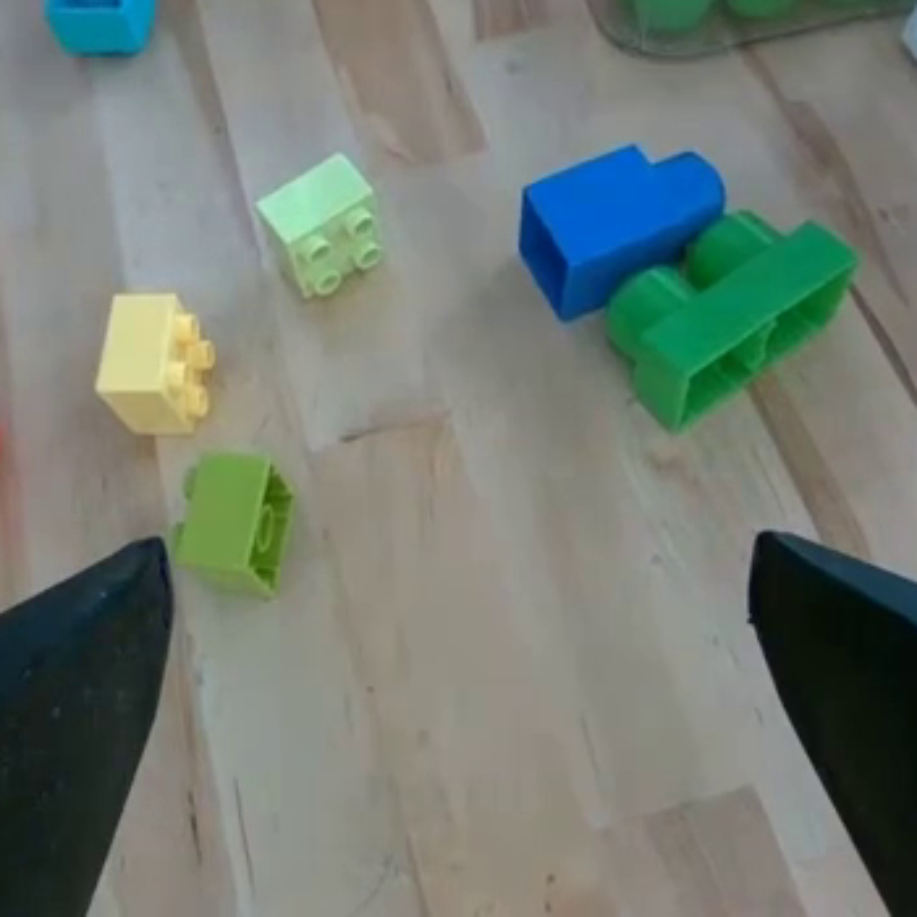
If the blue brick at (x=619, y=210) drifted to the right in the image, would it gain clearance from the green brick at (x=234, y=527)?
Yes

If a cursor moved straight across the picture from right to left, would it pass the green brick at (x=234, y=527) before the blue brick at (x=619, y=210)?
No

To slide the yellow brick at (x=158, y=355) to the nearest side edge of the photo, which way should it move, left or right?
Left

